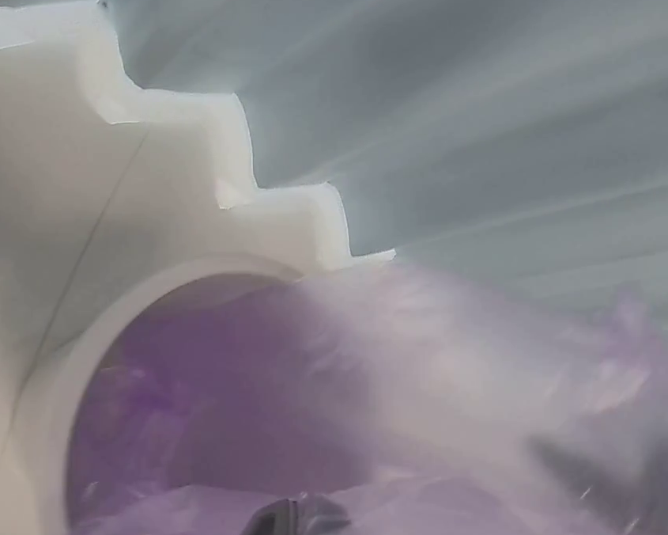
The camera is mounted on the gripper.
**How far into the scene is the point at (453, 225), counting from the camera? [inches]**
Roughly 22.1 in from the viewpoint.

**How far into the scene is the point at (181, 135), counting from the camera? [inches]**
Roughly 19.0 in from the viewpoint.

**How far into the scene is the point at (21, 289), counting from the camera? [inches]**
Roughly 12.0 in from the viewpoint.

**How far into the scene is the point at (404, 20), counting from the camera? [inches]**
Roughly 14.5 in from the viewpoint.

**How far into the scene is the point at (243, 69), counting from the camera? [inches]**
Roughly 17.5 in from the viewpoint.

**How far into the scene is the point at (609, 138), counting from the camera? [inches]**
Roughly 16.4 in from the viewpoint.

